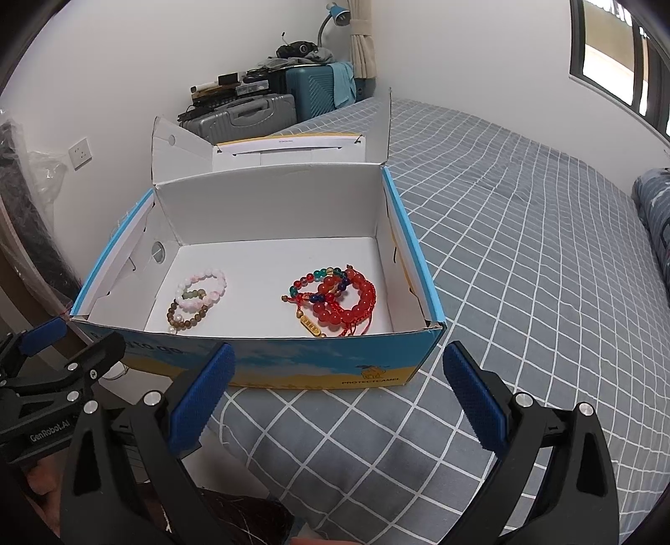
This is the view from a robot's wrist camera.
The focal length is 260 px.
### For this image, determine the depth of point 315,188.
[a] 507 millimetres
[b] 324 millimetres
b

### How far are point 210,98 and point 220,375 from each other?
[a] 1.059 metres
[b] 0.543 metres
a

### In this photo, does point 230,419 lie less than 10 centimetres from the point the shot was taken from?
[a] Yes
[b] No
b

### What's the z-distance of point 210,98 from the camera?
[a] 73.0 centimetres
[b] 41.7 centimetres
a

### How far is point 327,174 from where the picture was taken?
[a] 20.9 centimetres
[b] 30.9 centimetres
b

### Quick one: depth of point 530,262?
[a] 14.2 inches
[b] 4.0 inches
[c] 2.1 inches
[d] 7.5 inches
a

